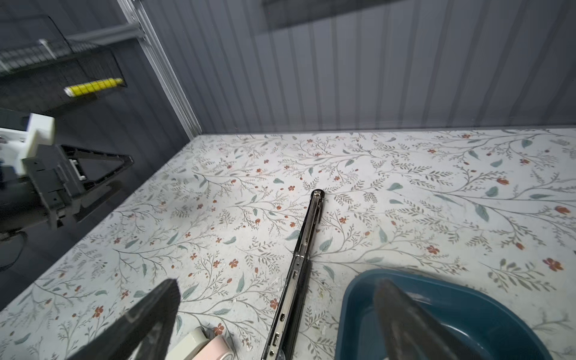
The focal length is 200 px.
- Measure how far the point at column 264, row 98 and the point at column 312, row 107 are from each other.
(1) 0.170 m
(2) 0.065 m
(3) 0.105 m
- 1
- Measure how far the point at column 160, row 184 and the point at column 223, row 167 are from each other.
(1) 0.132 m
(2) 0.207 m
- 2
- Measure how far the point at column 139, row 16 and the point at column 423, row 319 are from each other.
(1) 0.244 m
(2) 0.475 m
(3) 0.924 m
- 3
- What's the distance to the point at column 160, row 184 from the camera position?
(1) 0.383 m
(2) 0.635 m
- 2
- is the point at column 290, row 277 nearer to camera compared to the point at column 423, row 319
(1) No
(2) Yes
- 1
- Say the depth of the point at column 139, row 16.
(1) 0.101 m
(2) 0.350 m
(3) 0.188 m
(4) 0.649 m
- 4
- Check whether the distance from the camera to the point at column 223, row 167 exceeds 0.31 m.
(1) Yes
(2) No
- 1
